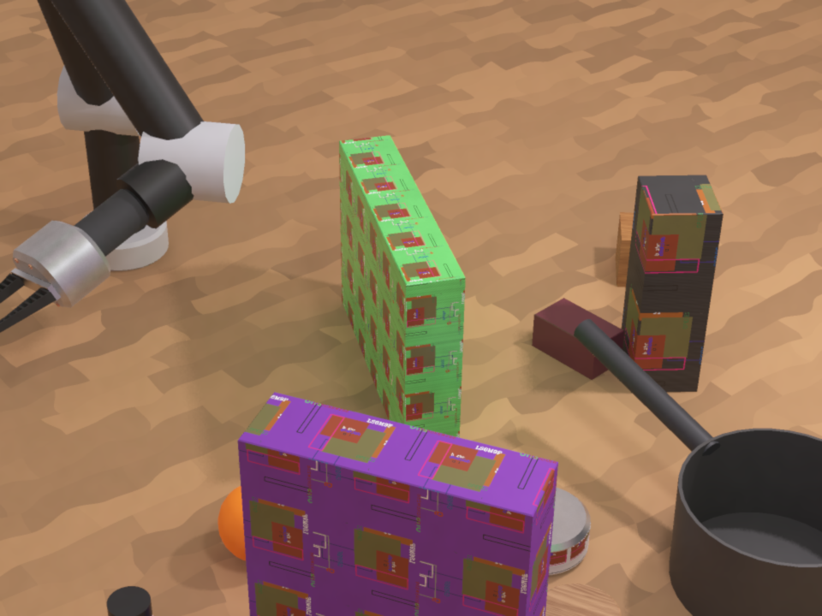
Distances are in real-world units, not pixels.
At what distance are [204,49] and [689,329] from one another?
38.84 inches

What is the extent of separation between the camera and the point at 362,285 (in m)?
1.475

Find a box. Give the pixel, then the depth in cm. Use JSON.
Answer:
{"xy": [562, 340], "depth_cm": 150.2}

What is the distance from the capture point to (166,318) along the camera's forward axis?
1576mm

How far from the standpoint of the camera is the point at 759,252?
1698 millimetres

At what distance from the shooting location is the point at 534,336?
5.025ft

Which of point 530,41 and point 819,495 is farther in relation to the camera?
point 530,41

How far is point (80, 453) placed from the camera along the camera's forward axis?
1.390m

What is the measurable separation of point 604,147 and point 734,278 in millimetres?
326

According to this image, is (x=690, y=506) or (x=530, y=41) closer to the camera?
(x=690, y=506)

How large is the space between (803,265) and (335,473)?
0.874 metres

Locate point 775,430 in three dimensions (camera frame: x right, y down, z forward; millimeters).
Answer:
(312, 105, 1277)

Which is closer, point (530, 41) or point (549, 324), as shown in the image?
point (549, 324)

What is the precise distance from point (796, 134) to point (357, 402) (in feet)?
2.624

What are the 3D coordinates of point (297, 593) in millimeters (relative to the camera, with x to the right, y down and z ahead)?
(-79, 200, 1045)

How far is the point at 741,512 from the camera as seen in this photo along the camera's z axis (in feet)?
4.350

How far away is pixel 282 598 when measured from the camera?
41.48 inches

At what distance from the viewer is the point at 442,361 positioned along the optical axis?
1334mm
